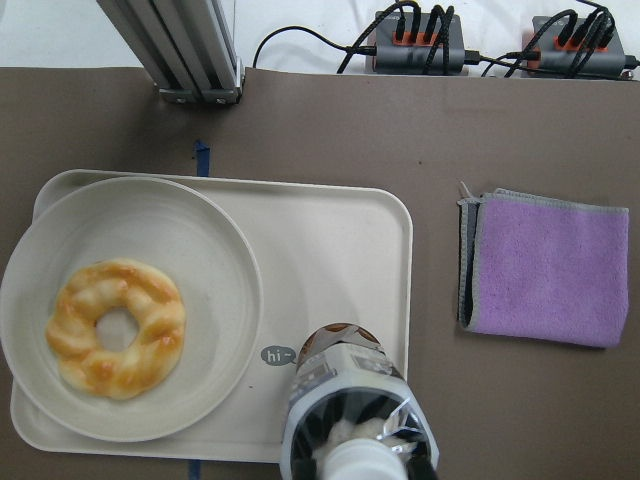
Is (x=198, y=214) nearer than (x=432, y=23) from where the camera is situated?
Yes

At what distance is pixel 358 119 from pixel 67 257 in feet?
0.873

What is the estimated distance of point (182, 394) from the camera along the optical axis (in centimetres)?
36.5

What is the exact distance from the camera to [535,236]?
38.7cm

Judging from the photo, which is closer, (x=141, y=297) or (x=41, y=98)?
(x=141, y=297)

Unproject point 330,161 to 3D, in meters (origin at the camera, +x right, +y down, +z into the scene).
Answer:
(0.008, -0.066, 0.397)

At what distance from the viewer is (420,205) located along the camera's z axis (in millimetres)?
397

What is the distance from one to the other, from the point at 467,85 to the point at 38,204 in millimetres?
377

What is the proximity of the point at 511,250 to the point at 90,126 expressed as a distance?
37.0 cm

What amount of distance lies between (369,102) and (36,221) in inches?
11.21

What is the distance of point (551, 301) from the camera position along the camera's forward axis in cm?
37.5

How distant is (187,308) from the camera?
37.3 centimetres

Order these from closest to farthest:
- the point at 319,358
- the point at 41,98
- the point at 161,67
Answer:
the point at 319,358
the point at 161,67
the point at 41,98

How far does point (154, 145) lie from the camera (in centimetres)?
39.3

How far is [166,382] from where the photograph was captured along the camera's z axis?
36.8cm

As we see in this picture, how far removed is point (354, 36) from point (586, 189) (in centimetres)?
28.7

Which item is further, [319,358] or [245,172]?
[245,172]

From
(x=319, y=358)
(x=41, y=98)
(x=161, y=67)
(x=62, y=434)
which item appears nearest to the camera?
(x=319, y=358)

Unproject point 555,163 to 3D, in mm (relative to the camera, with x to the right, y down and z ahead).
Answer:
(205, -66, 405)

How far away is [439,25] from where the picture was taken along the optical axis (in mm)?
477

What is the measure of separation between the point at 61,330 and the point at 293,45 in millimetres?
365

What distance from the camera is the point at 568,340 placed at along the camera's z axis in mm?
375

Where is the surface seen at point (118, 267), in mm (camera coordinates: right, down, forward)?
(-153, 22, 349)
